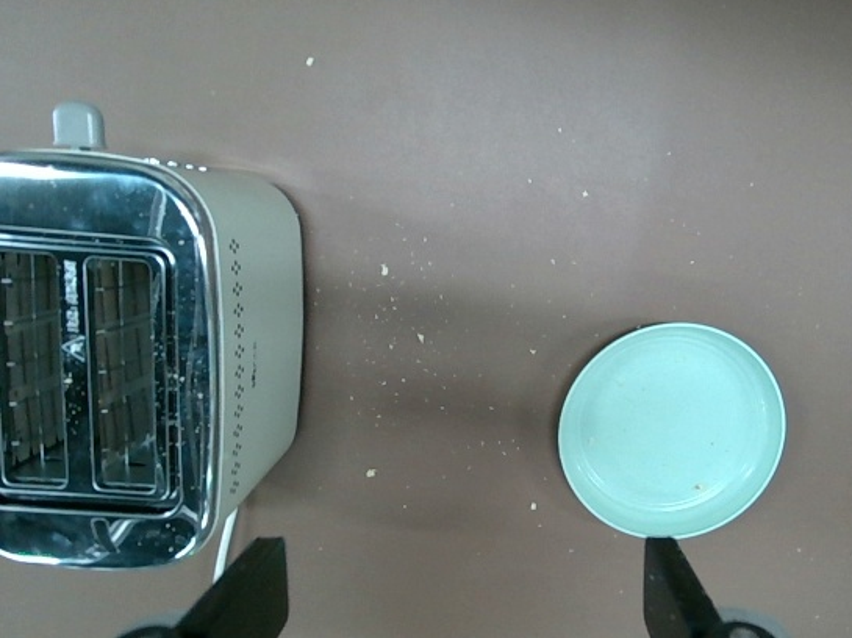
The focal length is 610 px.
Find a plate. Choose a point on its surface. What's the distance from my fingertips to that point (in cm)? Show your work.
Where the fingertips would meet: at (467, 550), depth ≈ 16.4 cm
Plate: at (673, 419), depth ≈ 54.2 cm
Forward = object depth - fingertip depth = 54.2 - 16.4 = 37.8 cm
Right of the fingertips ≈ 16.1 cm
Down from the fingertips ≈ 2.6 cm
Distance = sqrt(forward^2 + right^2 + down^2) = sqrt(37.8^2 + 16.1^2 + 2.6^2) = 41.2 cm
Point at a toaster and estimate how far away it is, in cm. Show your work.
Pixel: (150, 274)
Edges: (151, 158), (151, 565)
Size in pixels = 565 - 158 = 407 px
Actual size ≈ 24.3 cm
Distance from the camera = focal length * actual size / size in pixels = 610 * 24.3 / 407 = 36.4 cm
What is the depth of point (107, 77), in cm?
48.7
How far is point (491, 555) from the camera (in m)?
0.569
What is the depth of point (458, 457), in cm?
55.0
